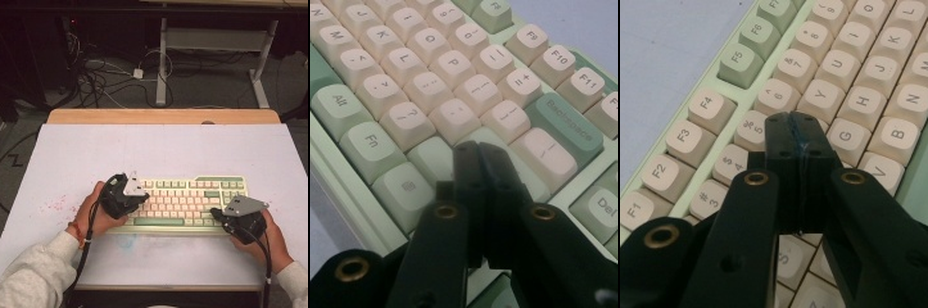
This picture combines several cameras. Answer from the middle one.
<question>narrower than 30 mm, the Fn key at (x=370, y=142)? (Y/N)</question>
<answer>Y.</answer>
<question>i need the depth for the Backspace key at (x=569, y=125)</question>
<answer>Approximately 128 mm.</answer>
